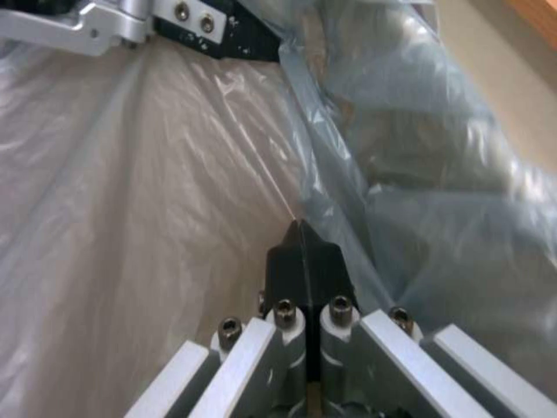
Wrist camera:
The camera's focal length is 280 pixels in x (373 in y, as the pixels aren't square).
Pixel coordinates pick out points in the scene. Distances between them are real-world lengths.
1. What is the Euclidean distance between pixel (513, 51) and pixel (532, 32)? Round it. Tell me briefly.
Around 2 cm.
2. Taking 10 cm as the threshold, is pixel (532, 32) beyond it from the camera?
Yes.
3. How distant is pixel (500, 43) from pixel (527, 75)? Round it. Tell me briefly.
~3 cm
